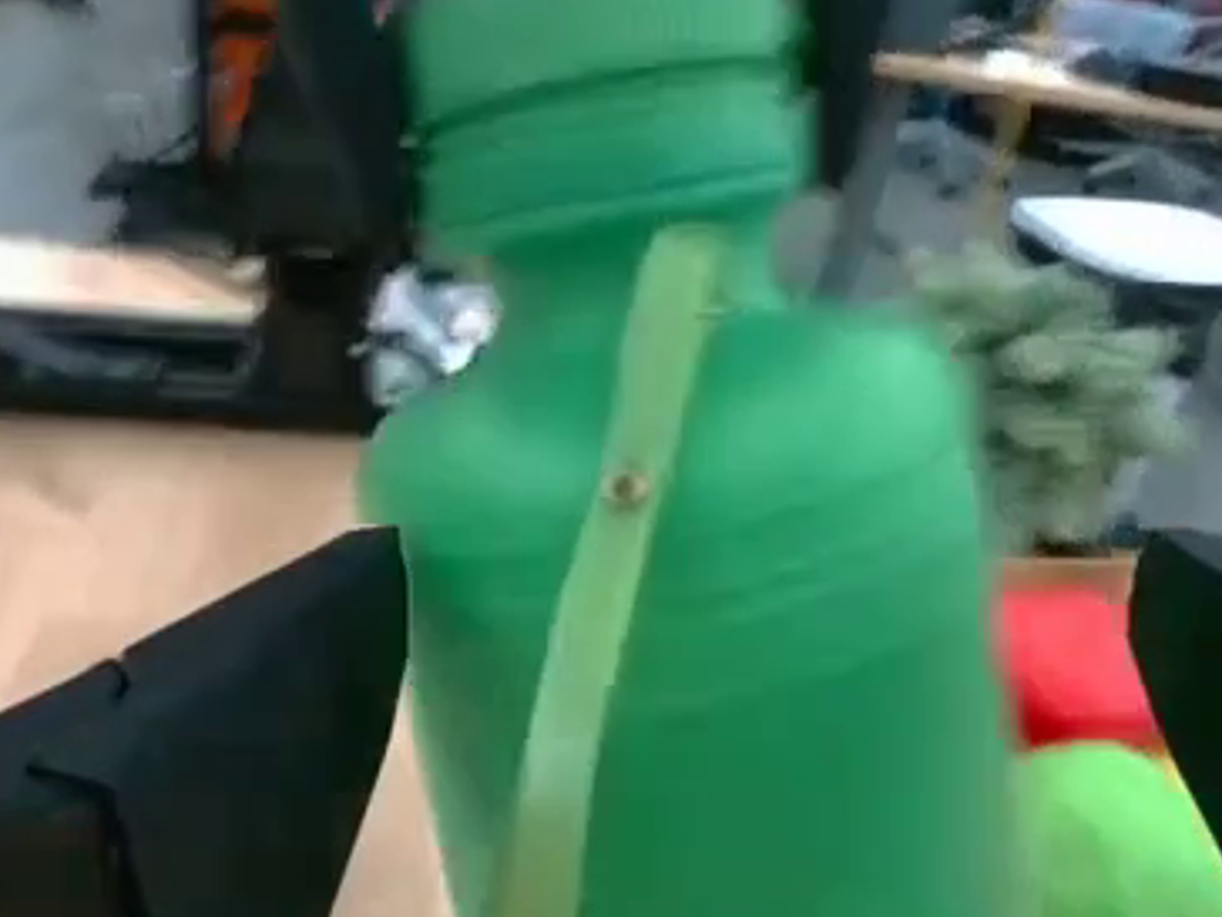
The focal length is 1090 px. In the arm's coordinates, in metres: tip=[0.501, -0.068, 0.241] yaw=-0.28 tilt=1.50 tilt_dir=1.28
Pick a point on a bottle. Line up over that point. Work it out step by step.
Bottle: at (800, 824)
Going straight down, the gripper lands at: (766, 568)
Error right in the image ≈ 0.008 m
Error up in the image ≈ -0.009 m
Image right, in the arm's axes = (cos(yaw), sin(yaw)) = (cos(-0.28), sin(-0.28)) = (0.961, -0.276)
Image up, in the arm's axes = (-sin(yaw), cos(yaw)) = (0.276, 0.961)
Move = error right · image right + error up · image up = 0.008 · (0.961, -0.276) + (-0.009) · (0.276, 0.961) = (0.005, -0.011) m
Goal = tip + move = (0.501, -0.068) + (0.005, -0.011) = (0.506, -0.079) m
Distance to move = √(0.005² + (-0.011)²) = 0.012 m
Lined up before the move (within 0.02 m)? 0.012 < 0.02, so yes
